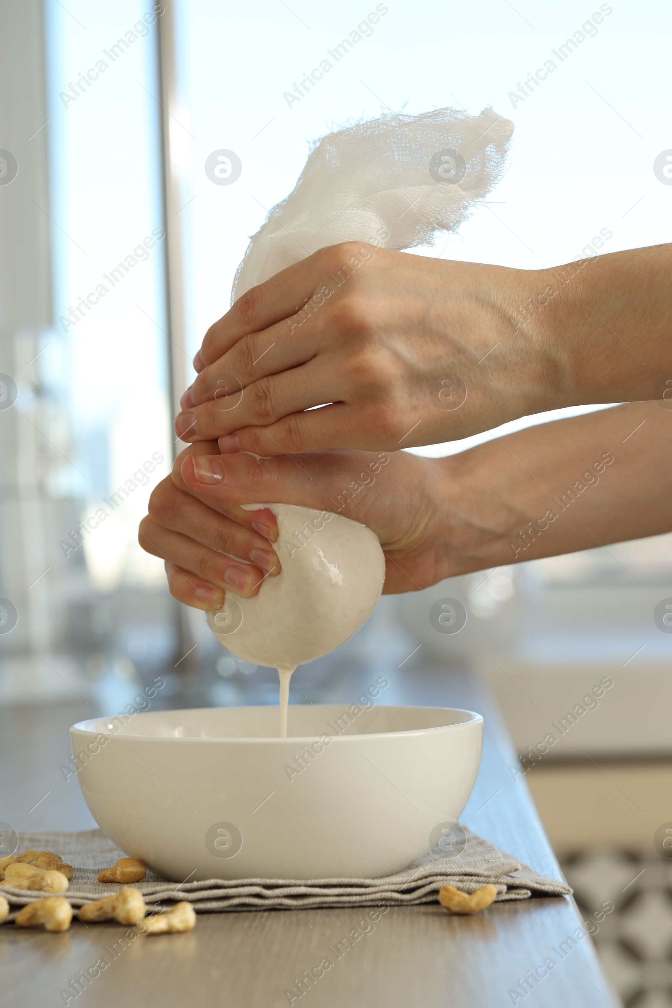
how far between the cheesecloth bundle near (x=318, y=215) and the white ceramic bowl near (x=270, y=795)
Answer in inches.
about 11.0 in

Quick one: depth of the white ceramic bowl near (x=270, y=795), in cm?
about 57.0 cm

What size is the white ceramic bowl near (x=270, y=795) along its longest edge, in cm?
about 15.9 cm

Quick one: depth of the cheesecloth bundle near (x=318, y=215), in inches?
about 26.9 in

